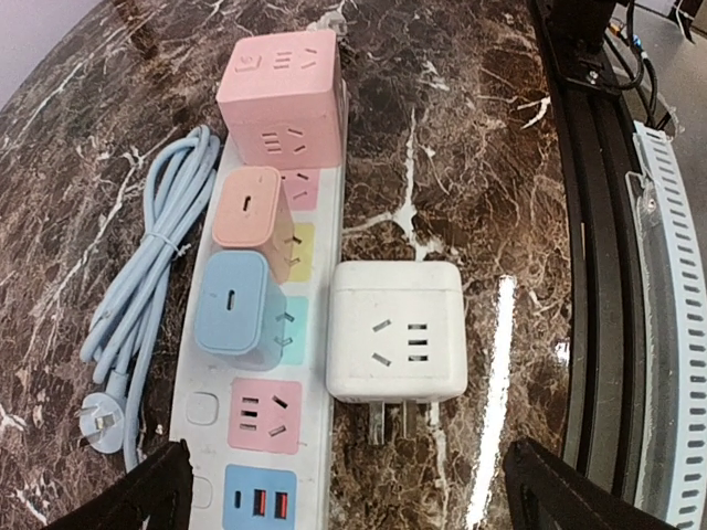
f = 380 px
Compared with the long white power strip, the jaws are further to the right in the image.
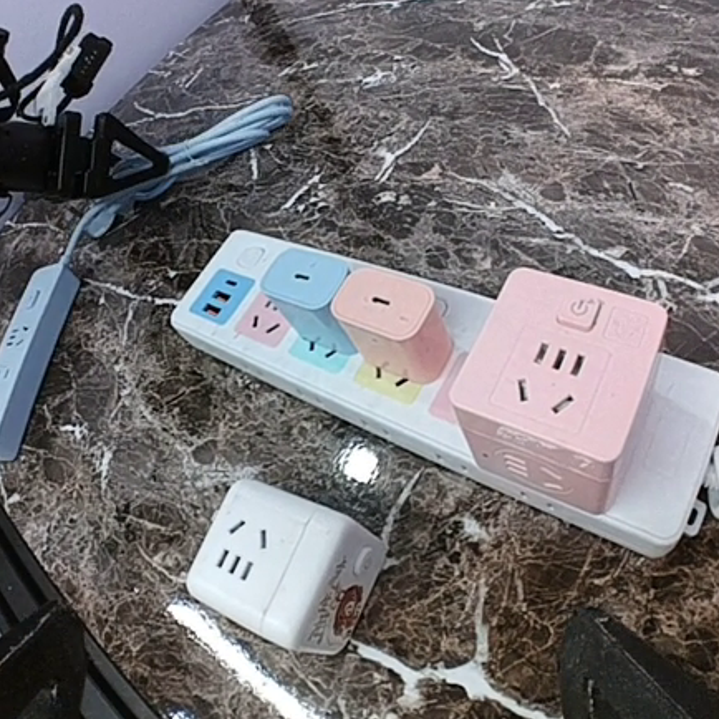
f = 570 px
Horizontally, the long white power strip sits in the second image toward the left.
